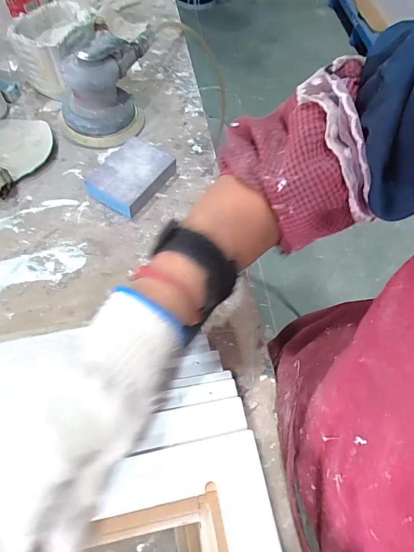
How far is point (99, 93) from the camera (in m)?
0.462
